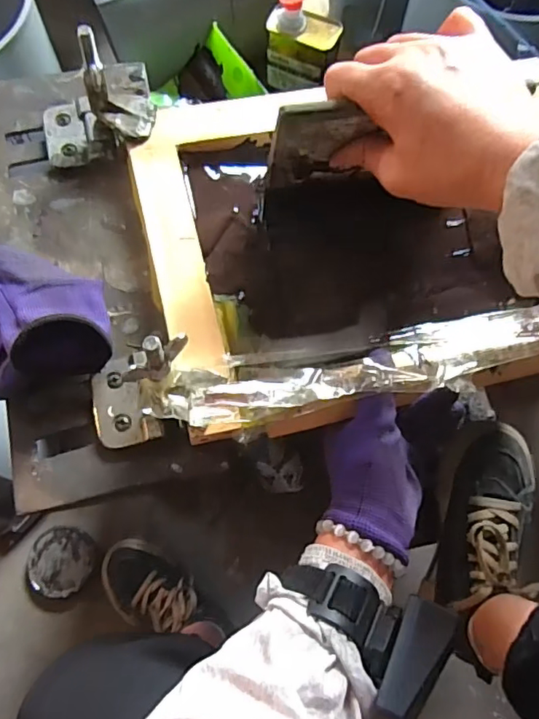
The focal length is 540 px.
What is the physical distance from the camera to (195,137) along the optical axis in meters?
0.42

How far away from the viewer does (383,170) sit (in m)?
0.34

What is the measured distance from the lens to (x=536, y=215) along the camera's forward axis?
251mm

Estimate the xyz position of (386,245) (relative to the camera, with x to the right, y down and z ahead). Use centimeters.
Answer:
(9.2, -9.0, 44.0)

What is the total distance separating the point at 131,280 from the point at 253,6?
0.78 m

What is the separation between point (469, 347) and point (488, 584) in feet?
0.90

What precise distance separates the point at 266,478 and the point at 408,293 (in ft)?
0.97

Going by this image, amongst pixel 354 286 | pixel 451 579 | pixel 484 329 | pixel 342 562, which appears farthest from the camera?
pixel 451 579

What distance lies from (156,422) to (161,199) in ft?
0.54

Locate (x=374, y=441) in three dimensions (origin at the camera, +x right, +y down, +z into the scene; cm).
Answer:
(7.1, 5.7, 36.7)

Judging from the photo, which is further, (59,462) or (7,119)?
(7,119)

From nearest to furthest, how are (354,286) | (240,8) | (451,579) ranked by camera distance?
1. (354,286)
2. (451,579)
3. (240,8)

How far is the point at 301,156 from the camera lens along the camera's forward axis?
372mm

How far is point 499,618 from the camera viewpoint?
49.8 centimetres

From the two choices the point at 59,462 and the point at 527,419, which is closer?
the point at 59,462

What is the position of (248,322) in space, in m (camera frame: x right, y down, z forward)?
(-0.016, -0.027, 0.400)

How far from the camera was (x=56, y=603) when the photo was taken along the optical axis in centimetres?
78.7

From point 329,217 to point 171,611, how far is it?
545 mm

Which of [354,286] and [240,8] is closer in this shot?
[354,286]

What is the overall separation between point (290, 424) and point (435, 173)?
19.1 cm

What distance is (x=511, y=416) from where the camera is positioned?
1.00 metres

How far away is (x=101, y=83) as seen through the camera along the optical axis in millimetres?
388

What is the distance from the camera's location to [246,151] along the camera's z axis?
42.9 centimetres
